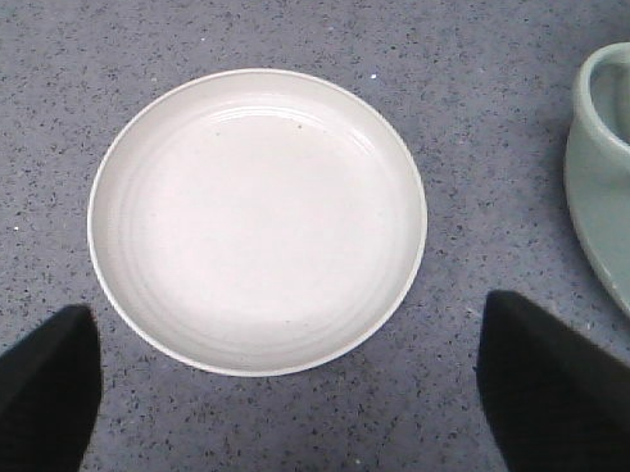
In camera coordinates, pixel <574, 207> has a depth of 36.9 centimeters.
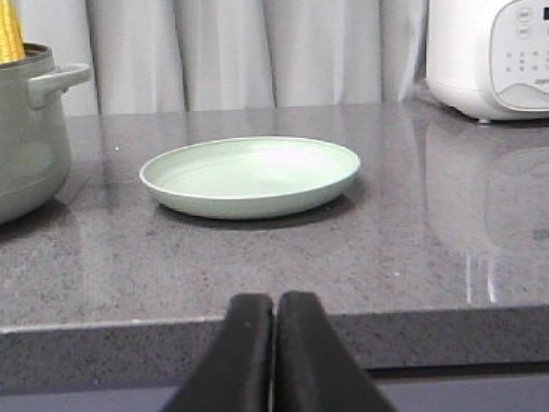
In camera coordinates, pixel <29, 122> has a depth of 58.4 centimeters.
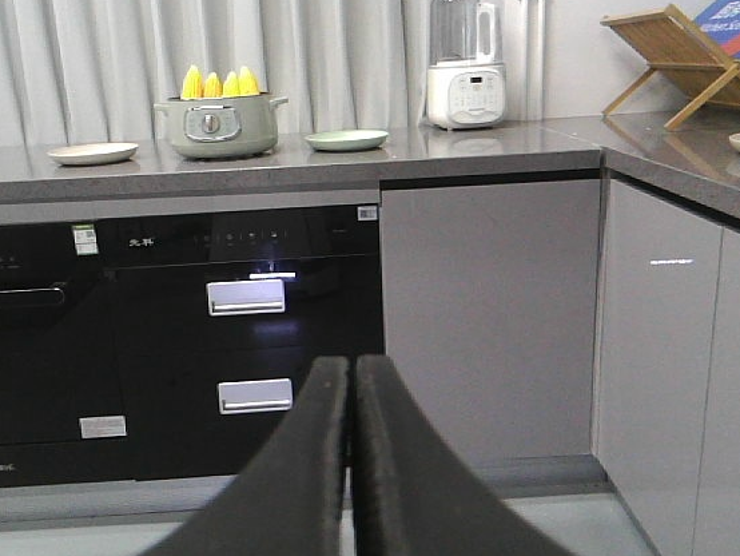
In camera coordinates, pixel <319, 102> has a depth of 190.8 centimeters.
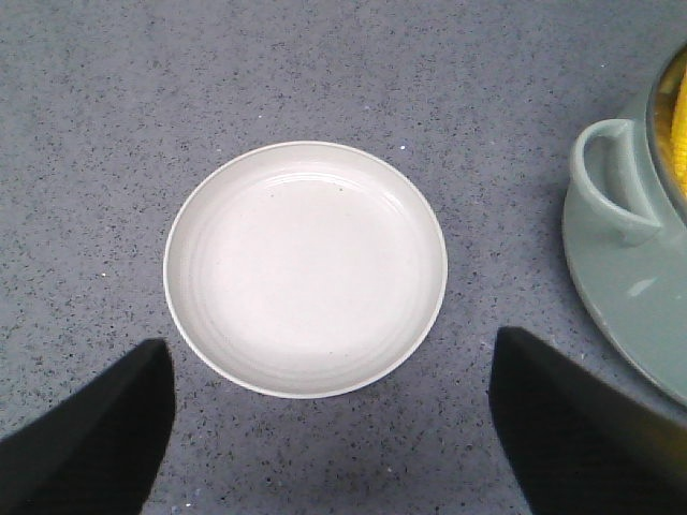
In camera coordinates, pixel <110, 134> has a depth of 44.9 centimeters.
